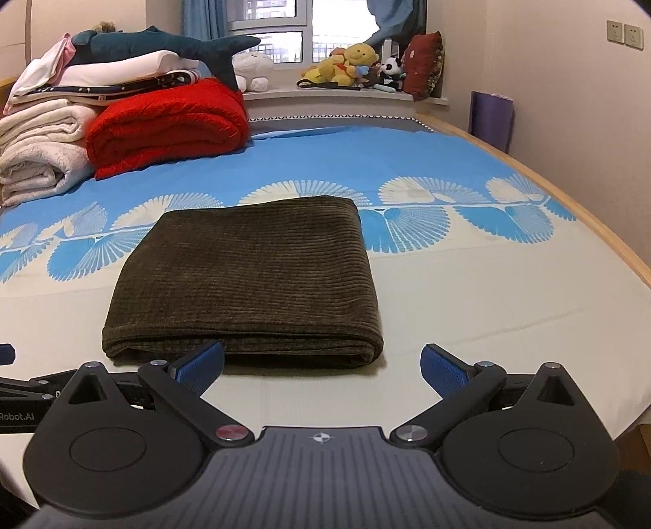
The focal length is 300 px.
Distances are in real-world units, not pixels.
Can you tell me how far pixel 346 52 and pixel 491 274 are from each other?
1.488 metres

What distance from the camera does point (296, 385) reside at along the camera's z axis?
287mm

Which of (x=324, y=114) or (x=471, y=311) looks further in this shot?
(x=324, y=114)

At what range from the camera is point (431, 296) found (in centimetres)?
39.1

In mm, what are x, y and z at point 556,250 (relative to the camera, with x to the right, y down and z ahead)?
(459, -46, 475)

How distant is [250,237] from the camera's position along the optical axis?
1.326 ft

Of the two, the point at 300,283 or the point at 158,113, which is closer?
the point at 300,283

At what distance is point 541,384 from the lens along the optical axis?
67 mm

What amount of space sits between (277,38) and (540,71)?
1.761m

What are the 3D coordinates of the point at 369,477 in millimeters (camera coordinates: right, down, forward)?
(8, 36, 45)

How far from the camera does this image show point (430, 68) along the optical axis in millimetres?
1173

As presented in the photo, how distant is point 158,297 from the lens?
1.018 feet

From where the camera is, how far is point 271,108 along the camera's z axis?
127.5 centimetres

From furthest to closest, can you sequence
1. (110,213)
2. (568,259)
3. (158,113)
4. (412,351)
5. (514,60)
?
(514,60)
(158,113)
(110,213)
(568,259)
(412,351)

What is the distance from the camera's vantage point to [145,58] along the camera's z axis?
71.4 cm

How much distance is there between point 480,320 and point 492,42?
1.563m

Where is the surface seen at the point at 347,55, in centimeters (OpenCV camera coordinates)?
(12.0, -115.5, 131.3)

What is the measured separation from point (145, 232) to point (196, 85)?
65.1 cm

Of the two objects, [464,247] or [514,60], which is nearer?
[464,247]

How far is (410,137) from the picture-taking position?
1.043 meters

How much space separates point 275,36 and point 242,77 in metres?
0.930

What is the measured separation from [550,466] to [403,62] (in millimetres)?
1764

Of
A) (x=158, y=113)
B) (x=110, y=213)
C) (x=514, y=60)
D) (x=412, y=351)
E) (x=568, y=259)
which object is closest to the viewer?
(x=412, y=351)
